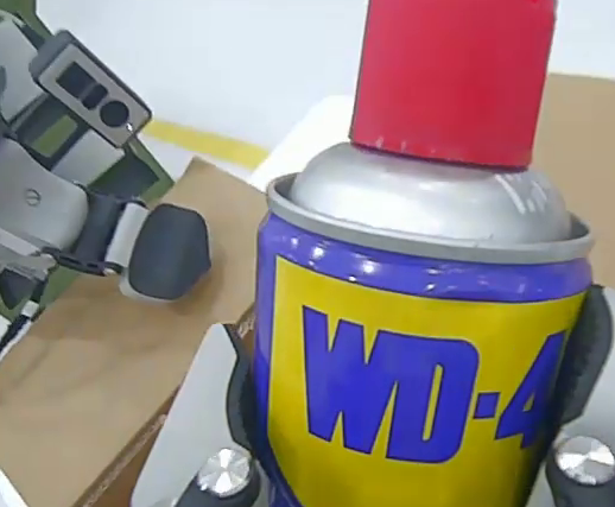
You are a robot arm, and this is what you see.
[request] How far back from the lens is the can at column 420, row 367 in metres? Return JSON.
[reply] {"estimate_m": 0.088}
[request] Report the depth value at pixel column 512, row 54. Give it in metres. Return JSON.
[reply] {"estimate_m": 0.089}
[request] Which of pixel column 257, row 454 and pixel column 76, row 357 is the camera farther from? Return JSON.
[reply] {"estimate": "pixel column 76, row 357"}
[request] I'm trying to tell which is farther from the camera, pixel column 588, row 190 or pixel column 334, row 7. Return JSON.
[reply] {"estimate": "pixel column 334, row 7"}
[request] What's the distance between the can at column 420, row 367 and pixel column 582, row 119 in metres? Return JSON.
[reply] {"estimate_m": 0.226}
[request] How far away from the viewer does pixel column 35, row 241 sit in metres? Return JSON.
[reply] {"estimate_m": 0.308}
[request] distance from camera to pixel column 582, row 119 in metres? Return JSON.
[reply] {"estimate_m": 0.266}
